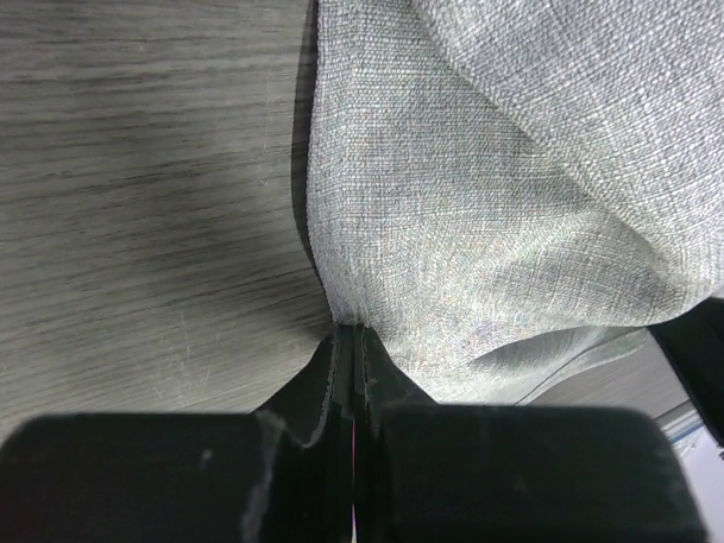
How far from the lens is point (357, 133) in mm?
111

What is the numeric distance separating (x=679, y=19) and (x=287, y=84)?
8.9cm

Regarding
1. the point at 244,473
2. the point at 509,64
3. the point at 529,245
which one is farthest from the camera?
the point at 529,245

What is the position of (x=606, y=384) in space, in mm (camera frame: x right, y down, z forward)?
(166, 77, 314)

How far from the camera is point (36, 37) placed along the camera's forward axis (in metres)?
0.074

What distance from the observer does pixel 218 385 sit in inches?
5.48

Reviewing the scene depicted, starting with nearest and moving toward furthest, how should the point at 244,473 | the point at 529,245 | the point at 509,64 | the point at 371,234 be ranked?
1. the point at 244,473
2. the point at 509,64
3. the point at 371,234
4. the point at 529,245

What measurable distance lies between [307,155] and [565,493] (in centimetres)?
9.3

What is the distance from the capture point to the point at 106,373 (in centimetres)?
11.8

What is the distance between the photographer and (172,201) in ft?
0.330

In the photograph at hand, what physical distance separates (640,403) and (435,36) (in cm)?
38.9

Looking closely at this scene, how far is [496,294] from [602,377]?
0.188 metres

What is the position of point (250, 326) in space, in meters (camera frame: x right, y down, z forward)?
(-0.032, 0.015, 0.132)

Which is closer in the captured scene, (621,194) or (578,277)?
(621,194)

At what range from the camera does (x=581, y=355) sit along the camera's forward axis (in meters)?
0.244

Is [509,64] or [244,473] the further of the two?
[509,64]

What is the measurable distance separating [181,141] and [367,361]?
0.061m

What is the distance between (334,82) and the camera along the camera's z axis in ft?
0.333

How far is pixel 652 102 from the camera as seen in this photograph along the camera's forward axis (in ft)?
0.367

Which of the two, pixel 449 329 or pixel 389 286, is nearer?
pixel 389 286

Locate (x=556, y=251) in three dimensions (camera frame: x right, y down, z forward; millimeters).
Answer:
(66, -7, 158)

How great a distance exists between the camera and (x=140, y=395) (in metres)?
0.127

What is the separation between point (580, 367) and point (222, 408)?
19.6cm
